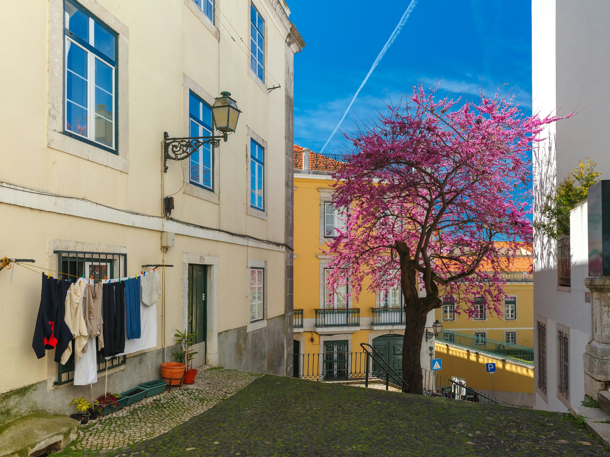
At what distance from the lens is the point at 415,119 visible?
38.5 ft

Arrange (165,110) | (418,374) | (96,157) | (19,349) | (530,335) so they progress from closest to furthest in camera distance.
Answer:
(19,349)
(96,157)
(165,110)
(418,374)
(530,335)

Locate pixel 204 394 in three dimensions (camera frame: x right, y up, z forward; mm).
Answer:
(-1366, -2250, 7093)

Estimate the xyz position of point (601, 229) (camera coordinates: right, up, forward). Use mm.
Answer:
(3297, -13, 5733)

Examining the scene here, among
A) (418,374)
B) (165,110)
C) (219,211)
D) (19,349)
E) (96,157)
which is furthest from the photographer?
(418,374)

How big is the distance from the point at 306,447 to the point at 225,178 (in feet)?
18.8

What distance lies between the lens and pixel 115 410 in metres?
5.91

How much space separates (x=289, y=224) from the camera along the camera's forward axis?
1401 centimetres

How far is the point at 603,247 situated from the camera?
5648 millimetres

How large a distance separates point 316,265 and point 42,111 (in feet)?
58.9

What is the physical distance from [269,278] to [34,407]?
764 centimetres

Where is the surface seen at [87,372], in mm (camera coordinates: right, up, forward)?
(-2215, -1468, 5364)

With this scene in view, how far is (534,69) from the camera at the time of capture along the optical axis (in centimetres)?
1276

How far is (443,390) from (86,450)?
1401cm

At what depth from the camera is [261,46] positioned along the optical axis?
39.5 feet

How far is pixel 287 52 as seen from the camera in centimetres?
1388

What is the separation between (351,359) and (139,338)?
16711 millimetres

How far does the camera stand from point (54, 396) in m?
5.18

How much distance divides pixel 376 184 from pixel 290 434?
8396mm

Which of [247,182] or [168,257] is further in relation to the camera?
[247,182]

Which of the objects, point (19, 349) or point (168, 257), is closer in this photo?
point (19, 349)

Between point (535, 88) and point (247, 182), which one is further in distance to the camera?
point (535, 88)

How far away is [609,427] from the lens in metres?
4.88
